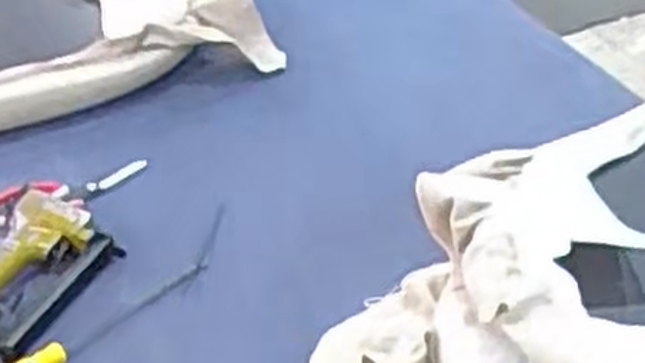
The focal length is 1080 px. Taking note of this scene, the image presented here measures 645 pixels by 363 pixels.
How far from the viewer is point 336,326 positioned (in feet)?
3.59

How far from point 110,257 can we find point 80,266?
0.107 feet

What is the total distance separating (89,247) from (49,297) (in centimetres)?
7.3

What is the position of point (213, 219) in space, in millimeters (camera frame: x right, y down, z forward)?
(-124, 43, 1238)

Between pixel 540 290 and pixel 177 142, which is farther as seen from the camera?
pixel 177 142

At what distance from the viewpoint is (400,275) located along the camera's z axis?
1164 millimetres

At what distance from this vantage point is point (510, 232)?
38.20 inches

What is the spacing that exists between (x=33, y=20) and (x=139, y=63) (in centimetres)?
24.5

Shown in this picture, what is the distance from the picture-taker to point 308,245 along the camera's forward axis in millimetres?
1248

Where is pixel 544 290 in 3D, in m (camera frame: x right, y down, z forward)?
(0.186, 0.091, 0.911)

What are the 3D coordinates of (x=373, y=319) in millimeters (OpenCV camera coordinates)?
(51, 139, 1103)

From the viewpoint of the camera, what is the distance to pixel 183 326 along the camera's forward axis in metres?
1.12

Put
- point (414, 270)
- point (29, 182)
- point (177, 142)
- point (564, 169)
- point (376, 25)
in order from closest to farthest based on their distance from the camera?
1. point (564, 169)
2. point (414, 270)
3. point (29, 182)
4. point (177, 142)
5. point (376, 25)

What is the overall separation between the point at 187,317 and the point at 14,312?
7.03 inches

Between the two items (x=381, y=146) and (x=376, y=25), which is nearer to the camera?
(x=381, y=146)

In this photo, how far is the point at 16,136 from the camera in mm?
1412

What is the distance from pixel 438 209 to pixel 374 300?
15.8 cm

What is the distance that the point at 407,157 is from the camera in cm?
138.4

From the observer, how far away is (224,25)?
60.46 inches

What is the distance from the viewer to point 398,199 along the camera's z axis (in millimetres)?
1326

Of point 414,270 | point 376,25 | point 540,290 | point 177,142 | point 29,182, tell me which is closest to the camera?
point 540,290

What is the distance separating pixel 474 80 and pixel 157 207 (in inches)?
18.88

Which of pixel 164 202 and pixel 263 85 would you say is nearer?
pixel 164 202
